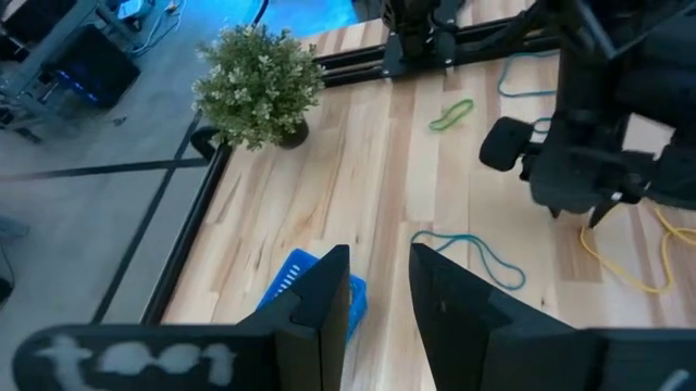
(1) Estimate the distance between the fingertips and the blue basket at x=300, y=261.
(a) 35 cm
(b) 19 cm
(c) 65 cm
Solution: (a) 35 cm
